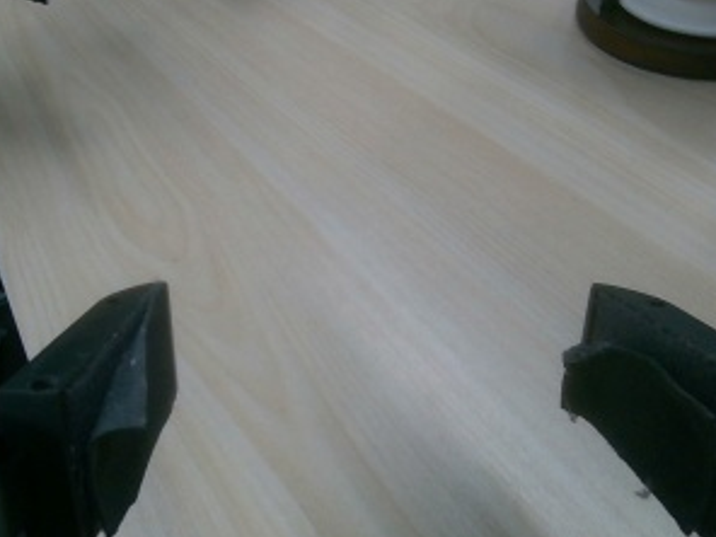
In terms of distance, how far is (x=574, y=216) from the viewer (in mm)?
187

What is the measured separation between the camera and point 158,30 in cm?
31.1

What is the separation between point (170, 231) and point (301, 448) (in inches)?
4.18

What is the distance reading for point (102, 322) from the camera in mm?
76

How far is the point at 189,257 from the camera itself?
0.643ft

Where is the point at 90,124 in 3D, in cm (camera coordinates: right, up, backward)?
(-13.6, 7.3, -25.9)

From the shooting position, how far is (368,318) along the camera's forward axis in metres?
0.17

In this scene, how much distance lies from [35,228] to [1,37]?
20.4 centimetres

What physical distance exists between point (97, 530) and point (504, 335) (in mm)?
124

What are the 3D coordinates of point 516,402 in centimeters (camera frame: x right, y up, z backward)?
(4.4, -3.7, -14.9)

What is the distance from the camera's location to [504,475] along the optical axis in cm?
13.7

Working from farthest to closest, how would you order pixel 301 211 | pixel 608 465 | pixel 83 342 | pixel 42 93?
pixel 42 93
pixel 301 211
pixel 608 465
pixel 83 342

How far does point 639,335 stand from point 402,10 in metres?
0.26

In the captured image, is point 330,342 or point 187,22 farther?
point 187,22

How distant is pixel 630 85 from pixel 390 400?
6.79 inches

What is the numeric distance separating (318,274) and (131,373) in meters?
0.11

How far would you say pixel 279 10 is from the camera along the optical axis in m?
0.31

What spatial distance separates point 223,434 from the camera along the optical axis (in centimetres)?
15.2

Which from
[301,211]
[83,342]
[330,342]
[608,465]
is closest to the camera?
[83,342]

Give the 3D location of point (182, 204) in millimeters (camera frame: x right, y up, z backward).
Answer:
(-73, 27, -215)

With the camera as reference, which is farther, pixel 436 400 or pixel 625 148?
pixel 625 148

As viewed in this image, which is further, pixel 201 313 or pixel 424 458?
pixel 201 313

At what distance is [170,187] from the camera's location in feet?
0.73
